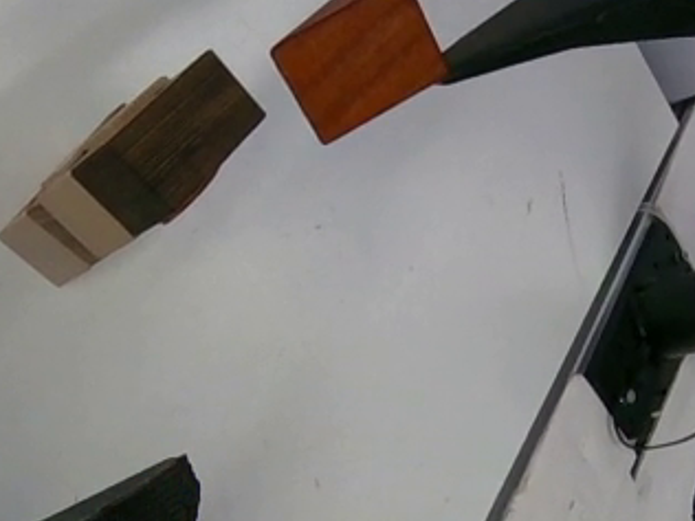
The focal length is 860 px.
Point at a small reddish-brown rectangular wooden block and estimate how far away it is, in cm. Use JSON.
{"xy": [368, 51], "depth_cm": 23.0}
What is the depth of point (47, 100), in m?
0.359
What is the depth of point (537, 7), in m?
0.249
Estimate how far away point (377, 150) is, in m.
0.501
